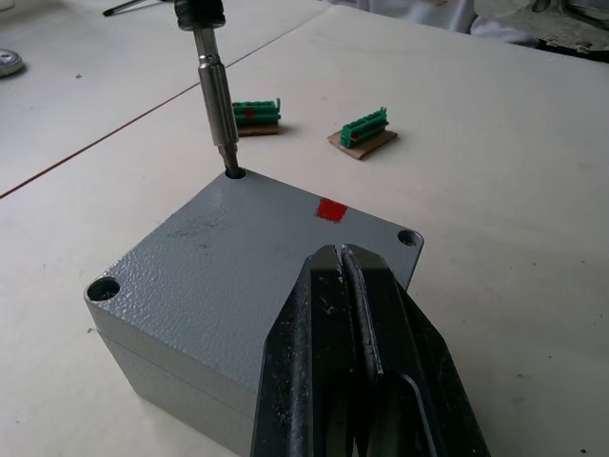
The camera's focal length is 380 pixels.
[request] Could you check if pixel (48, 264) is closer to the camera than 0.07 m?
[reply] no
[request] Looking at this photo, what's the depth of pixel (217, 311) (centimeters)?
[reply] I'd say 9.9 cm.
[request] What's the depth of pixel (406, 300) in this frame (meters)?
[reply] Roughly 0.074 m from the viewpoint.
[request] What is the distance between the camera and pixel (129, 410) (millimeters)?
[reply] Approximately 131 mm.
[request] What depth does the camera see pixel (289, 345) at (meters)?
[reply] About 0.066 m from the camera.
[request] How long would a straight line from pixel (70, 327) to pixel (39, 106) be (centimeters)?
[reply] Best guess: 20.2 cm.
